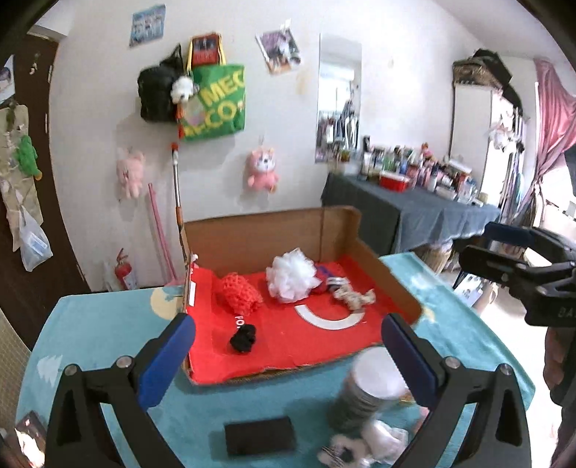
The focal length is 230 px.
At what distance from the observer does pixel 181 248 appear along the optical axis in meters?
1.333

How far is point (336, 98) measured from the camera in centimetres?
118.8

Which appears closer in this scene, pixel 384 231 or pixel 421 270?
pixel 421 270

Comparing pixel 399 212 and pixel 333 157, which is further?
pixel 333 157

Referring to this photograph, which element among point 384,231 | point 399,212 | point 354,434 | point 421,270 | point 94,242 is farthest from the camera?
point 94,242

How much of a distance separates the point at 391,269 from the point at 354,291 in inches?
5.96

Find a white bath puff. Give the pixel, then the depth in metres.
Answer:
(292,279), 0.384 metres

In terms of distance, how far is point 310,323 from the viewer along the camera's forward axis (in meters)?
0.361

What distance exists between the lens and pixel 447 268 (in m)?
1.673

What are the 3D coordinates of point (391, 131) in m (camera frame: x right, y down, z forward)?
(0.728, -0.743, 1.372)

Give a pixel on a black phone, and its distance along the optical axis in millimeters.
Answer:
(261, 440), 143 millimeters

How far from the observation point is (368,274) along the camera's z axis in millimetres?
447

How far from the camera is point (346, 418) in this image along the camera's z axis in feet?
0.563

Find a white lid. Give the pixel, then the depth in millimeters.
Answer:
(368, 389), 145 millimeters

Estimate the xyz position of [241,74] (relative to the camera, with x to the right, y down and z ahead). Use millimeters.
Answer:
(-220, -775, 873)

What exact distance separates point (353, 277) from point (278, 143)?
0.999m

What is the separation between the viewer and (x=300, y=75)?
3.522 feet

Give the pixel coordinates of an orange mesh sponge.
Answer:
(241, 297)

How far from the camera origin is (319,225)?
0.480 m

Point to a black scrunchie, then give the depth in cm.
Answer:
(244, 338), 29.8 cm

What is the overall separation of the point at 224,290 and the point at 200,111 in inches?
34.78

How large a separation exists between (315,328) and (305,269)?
0.347 ft

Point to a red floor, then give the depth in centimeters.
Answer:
(324, 341), 32.6 centimeters
